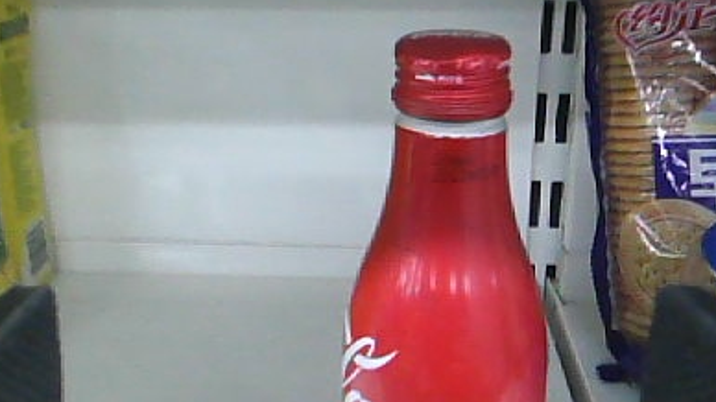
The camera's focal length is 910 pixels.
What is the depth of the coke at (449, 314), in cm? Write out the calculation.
Real span: about 5.1 cm
Edge pixels: (349, 311), (543, 318)
Span in the image = sqrt((543 - 349)^2 + (318 - 311)^2) = 194 px
Depth = focal length * real span / span in the image = 910 * 5.1 / 194 = 23.9 cm
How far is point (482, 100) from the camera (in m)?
0.212
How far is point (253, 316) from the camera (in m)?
0.488
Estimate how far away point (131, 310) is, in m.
0.493
